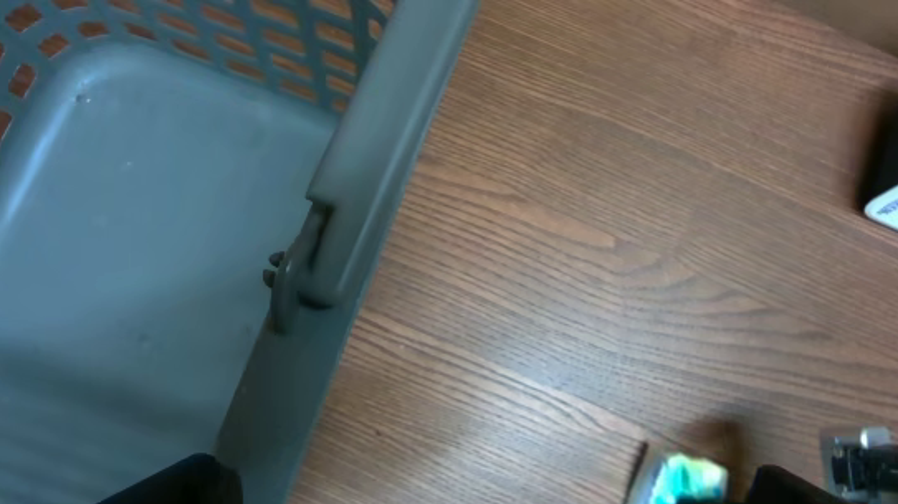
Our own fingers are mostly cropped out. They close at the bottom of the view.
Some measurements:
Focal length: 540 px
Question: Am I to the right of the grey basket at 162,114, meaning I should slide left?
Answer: Yes.

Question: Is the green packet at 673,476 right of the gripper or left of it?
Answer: Right.

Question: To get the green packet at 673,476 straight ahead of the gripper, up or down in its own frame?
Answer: Down.

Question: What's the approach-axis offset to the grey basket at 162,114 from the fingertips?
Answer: 0.326 meters.

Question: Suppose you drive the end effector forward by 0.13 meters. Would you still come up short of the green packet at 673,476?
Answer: Yes.

